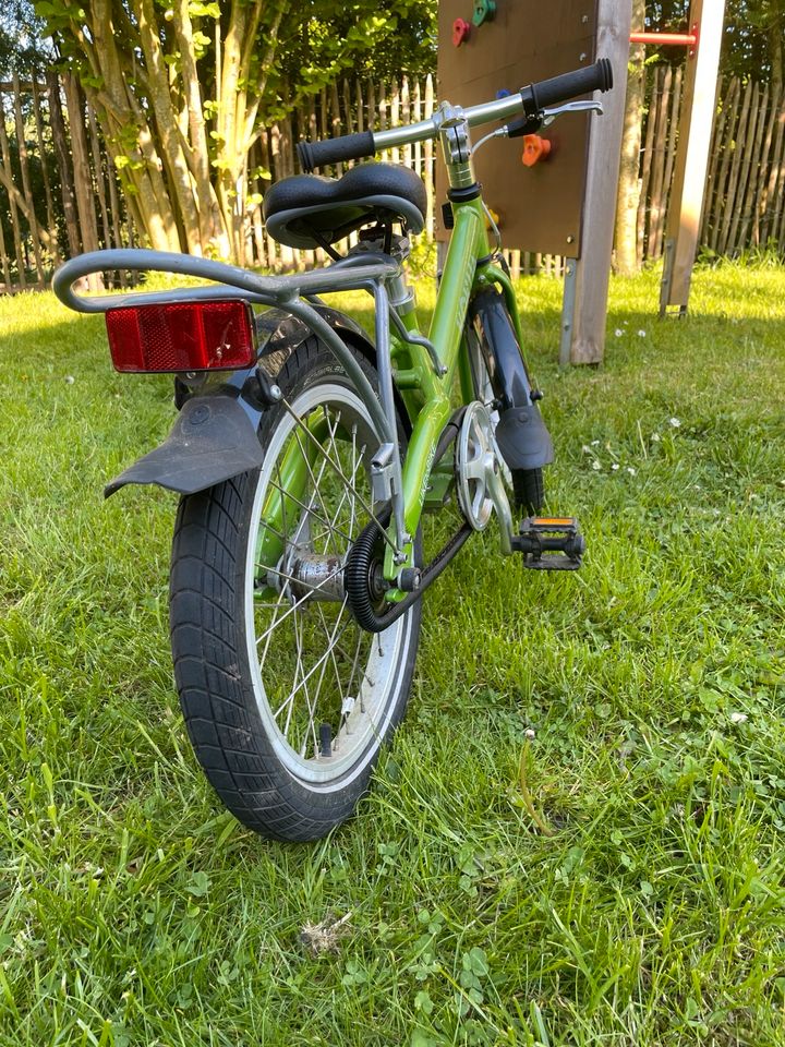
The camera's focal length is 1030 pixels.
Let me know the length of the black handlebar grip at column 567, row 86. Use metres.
About 0.114 metres
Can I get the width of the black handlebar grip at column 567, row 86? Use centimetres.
About 3.1 centimetres
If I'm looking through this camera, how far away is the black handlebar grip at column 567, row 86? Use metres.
About 1.248 metres
